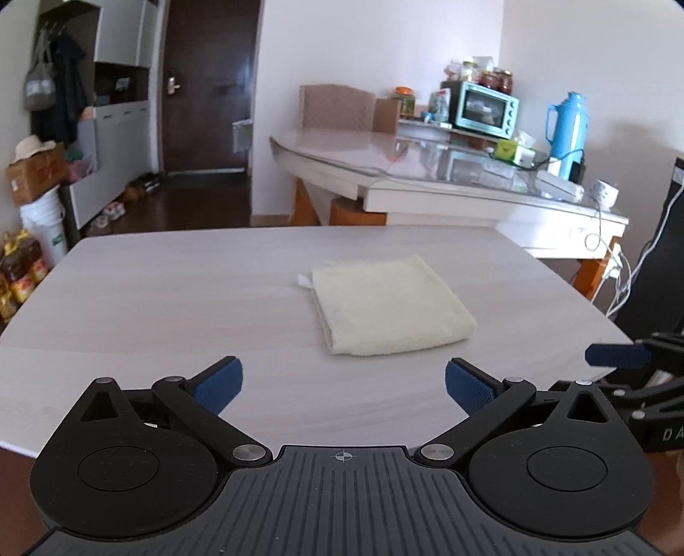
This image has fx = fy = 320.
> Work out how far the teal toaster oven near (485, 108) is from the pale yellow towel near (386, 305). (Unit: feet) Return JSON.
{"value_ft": 6.1}
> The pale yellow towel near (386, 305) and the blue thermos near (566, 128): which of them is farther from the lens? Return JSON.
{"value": "blue thermos"}
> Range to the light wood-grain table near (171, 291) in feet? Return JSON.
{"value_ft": 1.1}
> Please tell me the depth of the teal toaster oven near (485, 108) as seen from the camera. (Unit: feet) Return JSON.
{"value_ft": 5.2}
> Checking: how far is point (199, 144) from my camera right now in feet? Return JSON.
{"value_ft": 9.7}
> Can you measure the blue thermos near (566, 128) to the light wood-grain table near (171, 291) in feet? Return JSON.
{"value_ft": 3.9}
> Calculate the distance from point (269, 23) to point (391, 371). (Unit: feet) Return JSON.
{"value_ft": 6.5}
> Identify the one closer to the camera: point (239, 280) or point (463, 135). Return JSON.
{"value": "point (239, 280)"}
